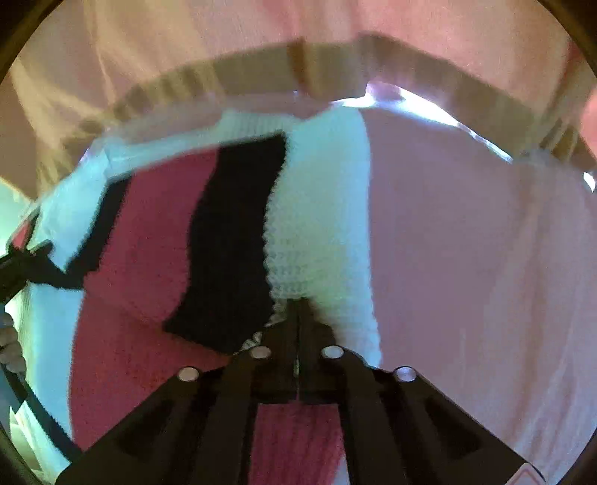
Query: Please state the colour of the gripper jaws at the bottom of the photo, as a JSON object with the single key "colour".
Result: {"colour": "black"}
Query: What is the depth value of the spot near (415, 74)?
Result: About 6.2 inches.
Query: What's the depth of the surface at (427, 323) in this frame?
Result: About 4.3 inches.
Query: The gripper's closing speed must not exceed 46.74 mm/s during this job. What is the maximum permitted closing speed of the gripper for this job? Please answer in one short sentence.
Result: The maximum permitted closing speed is 46.74 mm/s.
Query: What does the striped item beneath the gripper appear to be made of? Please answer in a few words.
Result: Soft knitted fabric
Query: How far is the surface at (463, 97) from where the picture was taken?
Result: About 5.7 inches.
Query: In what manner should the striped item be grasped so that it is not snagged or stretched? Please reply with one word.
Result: Gently
